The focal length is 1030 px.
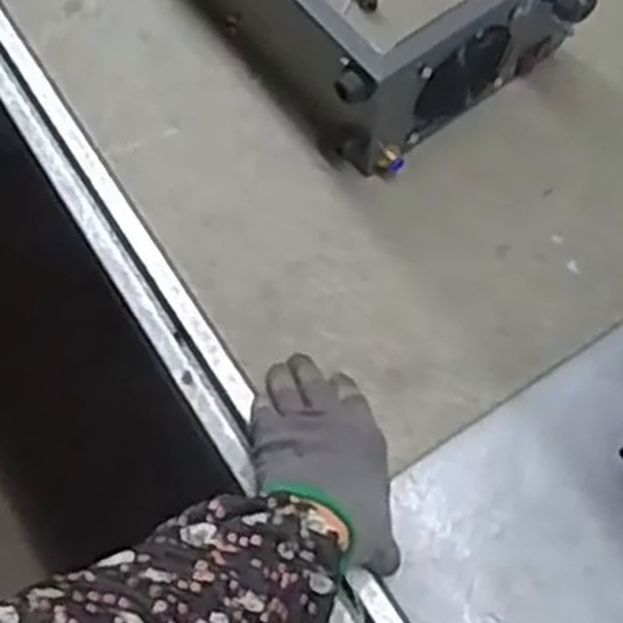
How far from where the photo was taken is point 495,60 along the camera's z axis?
0.740 metres

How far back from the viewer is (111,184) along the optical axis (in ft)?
2.532

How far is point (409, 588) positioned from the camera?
66.2 centimetres

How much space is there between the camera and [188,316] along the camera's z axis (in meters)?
0.718

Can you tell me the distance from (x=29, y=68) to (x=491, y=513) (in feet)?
1.590

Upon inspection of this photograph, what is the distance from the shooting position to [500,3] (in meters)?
0.689

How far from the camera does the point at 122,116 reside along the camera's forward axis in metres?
0.790

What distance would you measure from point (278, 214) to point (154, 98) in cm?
14.3

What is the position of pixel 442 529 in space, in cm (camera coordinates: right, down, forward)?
(8.1, 13.5, 67.5)

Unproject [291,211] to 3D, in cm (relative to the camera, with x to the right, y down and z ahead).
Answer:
(-1.5, -7.3, 75.5)

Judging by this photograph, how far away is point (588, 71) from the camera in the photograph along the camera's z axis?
807 millimetres

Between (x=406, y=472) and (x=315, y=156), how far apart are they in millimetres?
241

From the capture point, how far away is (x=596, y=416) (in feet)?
2.292

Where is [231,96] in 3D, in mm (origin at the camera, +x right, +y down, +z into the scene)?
(-62, -167, 786)

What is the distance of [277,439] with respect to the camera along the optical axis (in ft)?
2.033

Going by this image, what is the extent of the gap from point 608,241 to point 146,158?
0.344m
